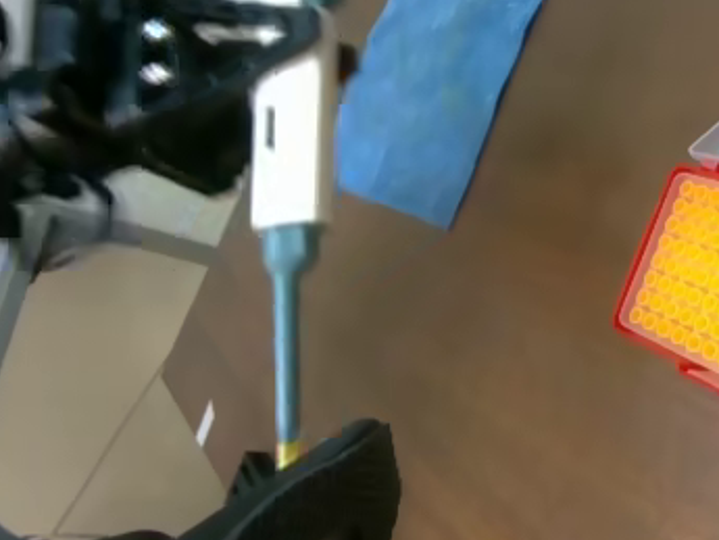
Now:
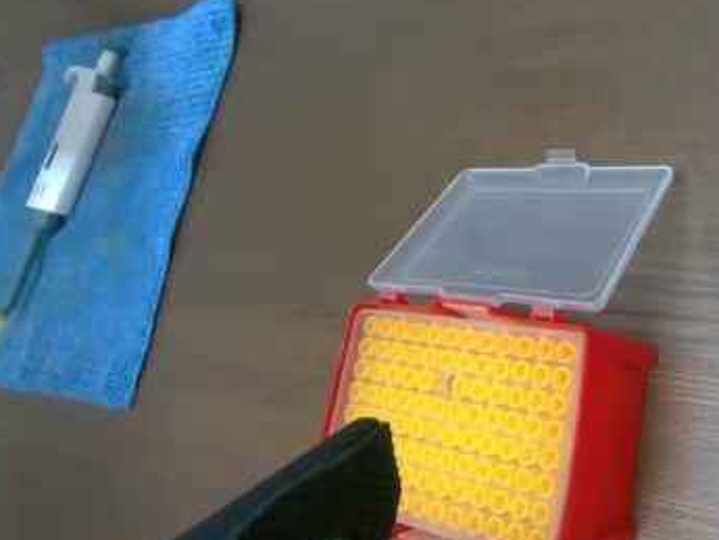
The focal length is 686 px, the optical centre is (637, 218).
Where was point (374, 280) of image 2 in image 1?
[693, 149]
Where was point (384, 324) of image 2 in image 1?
[700, 189]
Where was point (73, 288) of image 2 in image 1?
[416, 127]
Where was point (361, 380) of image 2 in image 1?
[670, 234]
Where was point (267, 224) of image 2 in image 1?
[583, 96]
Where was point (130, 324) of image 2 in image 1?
[456, 163]
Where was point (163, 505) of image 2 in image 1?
[465, 312]
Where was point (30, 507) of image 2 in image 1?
[367, 291]
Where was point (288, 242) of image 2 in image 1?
[599, 115]
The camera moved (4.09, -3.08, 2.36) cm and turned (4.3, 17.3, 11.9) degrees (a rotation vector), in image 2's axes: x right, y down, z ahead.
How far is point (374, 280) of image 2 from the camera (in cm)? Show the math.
In image 1: (693, 149)
Lens distortion: small
With the camera's turn undone = (693, 149) rotated by (-4.3, -17.3, -11.9) degrees = (474, 211)
Parallax in x = 474 − 374 = 100 px
Pixels from centre = 474 − 637 = -163 px
Depth = (focal length × move right − pixels from centre × move ahead) ÷ parallax = (686 × 4.09 − (-163) × 2.36) ÷ 100 = (2805.74 − (-384.68)) ÷ 100 = 3190.42 ÷ 100 = 31.9 cm
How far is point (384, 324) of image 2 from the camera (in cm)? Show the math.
In image 1: (700, 189)
Lens distortion: small
With the camera's turn undone = (700, 189) rotated by (-4.3, -17.3, -11.9) degrees = (490, 250)
Parallax in x = 490 − 384 = 106 px
Pixels from centre = 490 − 637 = -147 px
Depth = (focal length × move right − pixels from centre × move ahead) ÷ parallax = (686 × 4.09 − (-147) × 2.36) ÷ 106 = (2805.74 − (-346.92)) ÷ 106 = 3152.66 ÷ 106 = 29.7 cm
